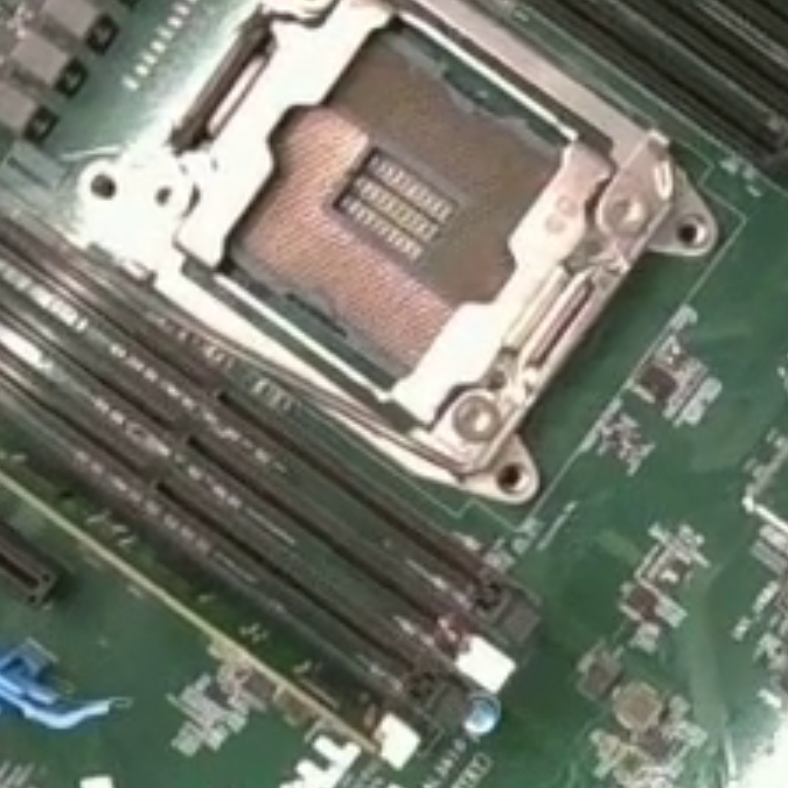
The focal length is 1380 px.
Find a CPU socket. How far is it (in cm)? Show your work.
Position in the image: (383, 204)
Edge pixels: (207, 75), (581, 334)
Span in the image = sqrt((581 - 207)**2 + (334 - 75)**2) = 455 px
Actual span ~ 8.4 cm
Depth = focal length * actual span / span in the image = 1380 * 8.4 / 455 = 25.5 cm
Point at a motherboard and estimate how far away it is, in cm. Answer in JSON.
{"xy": [190, 355], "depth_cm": 26.1}
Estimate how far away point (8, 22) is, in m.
0.26
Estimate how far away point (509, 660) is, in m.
0.26
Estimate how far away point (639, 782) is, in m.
0.26
